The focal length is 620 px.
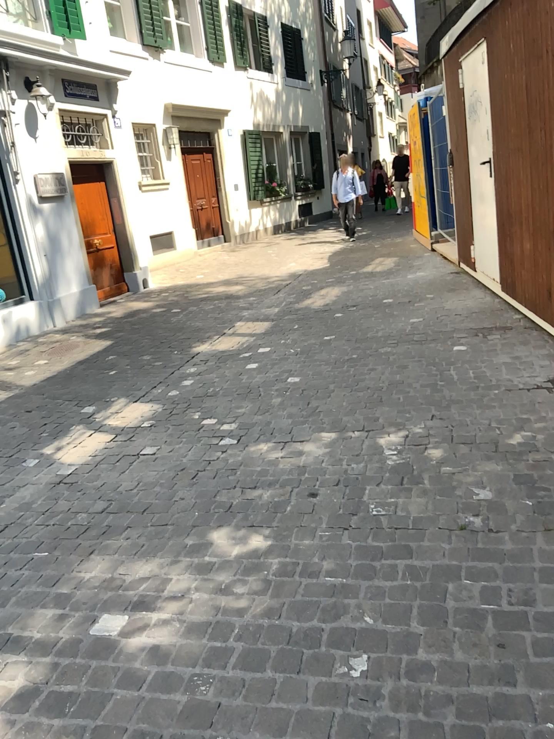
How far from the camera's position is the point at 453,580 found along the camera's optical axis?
203 centimetres

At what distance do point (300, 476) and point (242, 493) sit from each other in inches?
11.3

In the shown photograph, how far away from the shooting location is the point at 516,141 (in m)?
4.23

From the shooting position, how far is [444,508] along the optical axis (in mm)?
2465

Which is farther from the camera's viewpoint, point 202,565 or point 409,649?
point 202,565

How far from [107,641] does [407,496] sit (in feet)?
4.23

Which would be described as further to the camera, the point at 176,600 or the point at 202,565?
the point at 202,565

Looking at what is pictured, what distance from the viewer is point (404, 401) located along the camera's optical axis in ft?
12.0

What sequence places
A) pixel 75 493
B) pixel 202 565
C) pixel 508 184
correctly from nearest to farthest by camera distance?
pixel 202 565
pixel 75 493
pixel 508 184

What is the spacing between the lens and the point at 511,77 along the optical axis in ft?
13.8

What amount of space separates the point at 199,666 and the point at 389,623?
59 centimetres

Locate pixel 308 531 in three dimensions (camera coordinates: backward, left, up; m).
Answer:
(-2.46, -0.12, -0.65)

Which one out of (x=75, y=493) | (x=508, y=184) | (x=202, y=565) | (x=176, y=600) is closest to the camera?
(x=176, y=600)

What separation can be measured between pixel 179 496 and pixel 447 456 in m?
1.28

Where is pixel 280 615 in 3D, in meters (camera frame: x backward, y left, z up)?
(-2.01, -0.01, -0.80)

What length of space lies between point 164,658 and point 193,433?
1.89 meters

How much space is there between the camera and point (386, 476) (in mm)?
2789

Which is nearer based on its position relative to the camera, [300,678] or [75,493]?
[300,678]

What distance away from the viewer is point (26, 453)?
3.75 m

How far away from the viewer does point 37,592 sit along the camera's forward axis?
7.74 feet

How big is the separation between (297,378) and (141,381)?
4.34 feet

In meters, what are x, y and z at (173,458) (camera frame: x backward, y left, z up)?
(-3.38, 0.57, -0.50)

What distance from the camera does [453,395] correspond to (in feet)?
11.9
